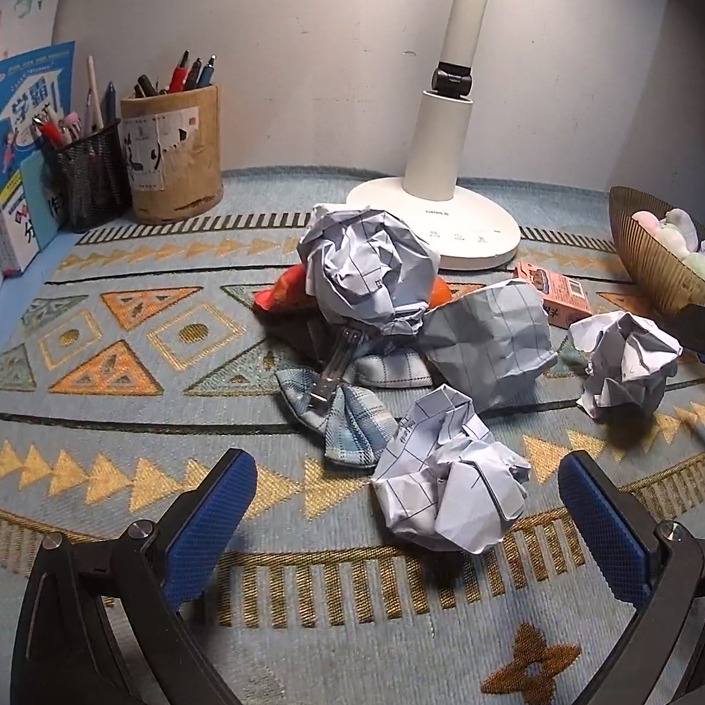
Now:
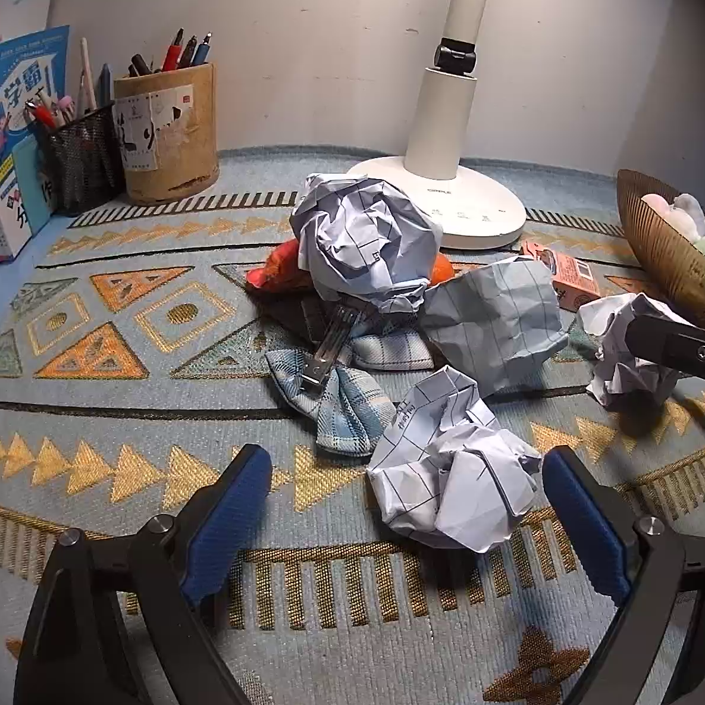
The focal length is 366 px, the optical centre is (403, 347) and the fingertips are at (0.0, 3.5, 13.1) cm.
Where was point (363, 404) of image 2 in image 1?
[367, 419]
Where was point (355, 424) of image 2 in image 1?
[360, 438]
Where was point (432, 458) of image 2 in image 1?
[431, 468]
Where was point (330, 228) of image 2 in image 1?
[335, 257]
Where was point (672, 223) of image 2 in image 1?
[661, 240]
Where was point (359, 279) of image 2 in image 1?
[362, 304]
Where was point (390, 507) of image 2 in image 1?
[393, 513]
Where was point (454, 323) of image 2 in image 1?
[451, 343]
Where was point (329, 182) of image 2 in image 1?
[334, 213]
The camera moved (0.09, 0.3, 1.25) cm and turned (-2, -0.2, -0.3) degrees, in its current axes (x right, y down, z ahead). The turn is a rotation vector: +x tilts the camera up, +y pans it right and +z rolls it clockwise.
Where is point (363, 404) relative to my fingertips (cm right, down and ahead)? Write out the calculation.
Match in image 1: (367, 419)
Lens distortion: small
With the camera's turn undone = (367, 419) rotated by (2, 0.2, 0.3) degrees = (368, 406)
Shift in x = 368 - 363 = 5 px, too small to triangulate
Depth: about 14.3 cm
Right of the camera = (x - centre x) * depth / focal length = (363 - 403) * 14.3 / 366 = -1.6 cm
Down from the camera = (y - centre y) * depth / focal length = (404 - 347) * 14.3 / 366 = 2.2 cm
Offset = (right, down, depth) - fingertips = (-1.6, 2.2, 14.3) - (0.0, 3.5, 13.1) = (-1.6, -1.3, 1.2) cm
Between the fingers? no
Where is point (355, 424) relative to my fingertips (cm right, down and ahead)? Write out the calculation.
Match in image 1: (360, 438)
Lens distortion: small
With the camera's turn undone = (360, 438) rotated by (2, 0.2, 0.3) degrees = (361, 424)
Shift in x = 361 - 355 = 6 px, too small to triangulate
Depth: about 13.9 cm
Right of the camera = (x - centre x) * depth / focal length = (355 - 403) * 13.9 / 366 = -1.8 cm
Down from the camera = (y - centre y) * depth / focal length = (424 - 347) * 13.9 / 366 = 2.9 cm
Offset = (right, down, depth) - fingertips = (-1.8, 2.9, 13.9) - (0.0, 3.5, 13.1) = (-1.8, -0.6, 0.8) cm
Between the fingers? maybe
